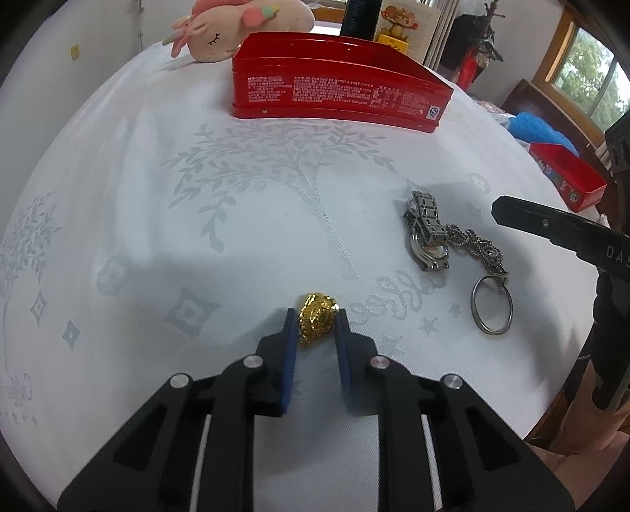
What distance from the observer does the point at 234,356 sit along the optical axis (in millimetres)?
111

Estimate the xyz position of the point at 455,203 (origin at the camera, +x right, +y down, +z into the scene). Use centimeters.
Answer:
(12.6, -5.0, 18.9)

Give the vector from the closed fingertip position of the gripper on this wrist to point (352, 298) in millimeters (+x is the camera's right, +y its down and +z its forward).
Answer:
(21, -12, 3)

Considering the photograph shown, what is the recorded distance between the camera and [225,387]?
64 mm

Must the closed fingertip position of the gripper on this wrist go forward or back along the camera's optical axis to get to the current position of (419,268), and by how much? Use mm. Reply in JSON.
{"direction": "forward", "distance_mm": 19}

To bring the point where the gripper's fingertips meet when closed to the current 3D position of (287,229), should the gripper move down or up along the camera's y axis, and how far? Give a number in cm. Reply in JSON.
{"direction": "up", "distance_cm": 5.3}

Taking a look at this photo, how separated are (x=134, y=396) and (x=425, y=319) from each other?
17.6 cm

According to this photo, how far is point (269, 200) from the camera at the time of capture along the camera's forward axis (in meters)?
0.160

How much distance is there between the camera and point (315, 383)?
110mm

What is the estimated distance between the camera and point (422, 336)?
127mm

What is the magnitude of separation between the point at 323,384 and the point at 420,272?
0.093 meters

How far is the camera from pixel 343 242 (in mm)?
151

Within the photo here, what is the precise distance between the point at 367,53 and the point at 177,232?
440 millimetres

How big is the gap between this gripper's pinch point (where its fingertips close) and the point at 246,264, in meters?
0.051

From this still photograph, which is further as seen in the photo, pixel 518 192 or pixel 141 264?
pixel 518 192

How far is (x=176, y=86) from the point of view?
25.6cm

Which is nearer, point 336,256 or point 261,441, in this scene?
point 261,441

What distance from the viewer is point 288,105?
8.19 inches

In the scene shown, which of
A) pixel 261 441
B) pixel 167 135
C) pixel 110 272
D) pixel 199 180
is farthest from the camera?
pixel 167 135

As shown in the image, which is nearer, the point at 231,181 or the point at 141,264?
the point at 141,264

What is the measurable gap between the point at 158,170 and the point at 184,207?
6.0 centimetres

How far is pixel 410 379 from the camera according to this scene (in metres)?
0.068

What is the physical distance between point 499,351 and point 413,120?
25.4 cm

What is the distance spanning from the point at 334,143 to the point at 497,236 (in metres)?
0.175

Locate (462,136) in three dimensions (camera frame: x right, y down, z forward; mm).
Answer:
(213, -179, 271)

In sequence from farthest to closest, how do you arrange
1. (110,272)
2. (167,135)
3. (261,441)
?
(167,135)
(110,272)
(261,441)

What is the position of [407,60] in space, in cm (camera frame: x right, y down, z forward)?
(14.4, -31.1, 26.3)
